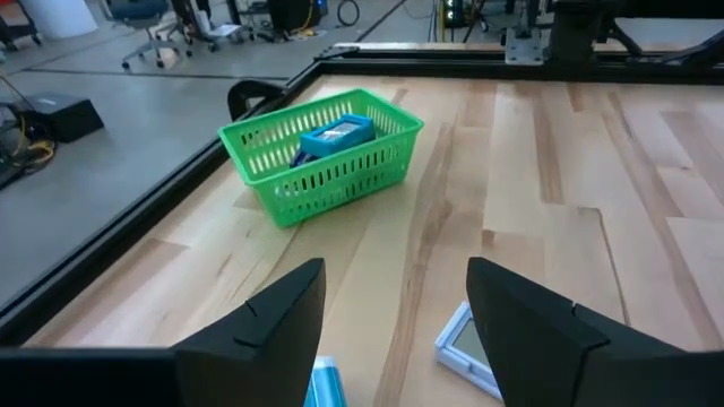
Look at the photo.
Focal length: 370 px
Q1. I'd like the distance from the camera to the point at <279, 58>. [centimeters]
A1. 358.2cm

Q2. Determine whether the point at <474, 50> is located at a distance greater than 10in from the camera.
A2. yes

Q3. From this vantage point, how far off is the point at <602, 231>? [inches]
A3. 10.5in

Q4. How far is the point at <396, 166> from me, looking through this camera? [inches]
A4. 12.6in

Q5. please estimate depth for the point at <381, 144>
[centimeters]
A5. 29.4cm

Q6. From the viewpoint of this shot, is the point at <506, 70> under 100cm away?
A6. yes

